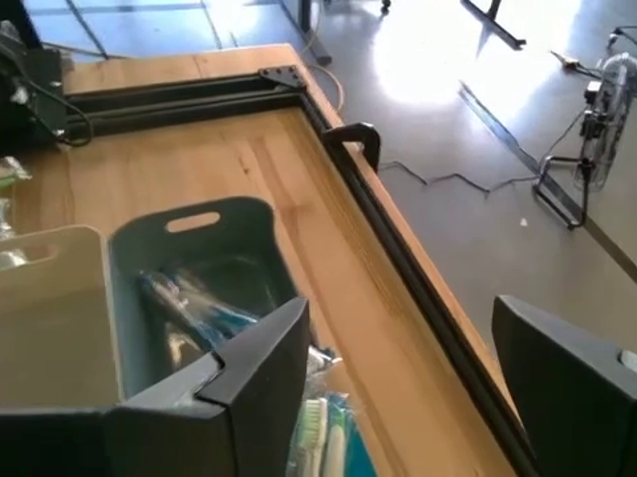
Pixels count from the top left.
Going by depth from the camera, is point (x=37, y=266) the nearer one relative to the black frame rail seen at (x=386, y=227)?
yep
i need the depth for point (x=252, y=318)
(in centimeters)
37.2 cm
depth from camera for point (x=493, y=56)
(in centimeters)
252.5 cm
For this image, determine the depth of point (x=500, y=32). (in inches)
107.0 in
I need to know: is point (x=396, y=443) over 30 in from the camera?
nope
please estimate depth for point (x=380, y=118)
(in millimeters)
2049 mm
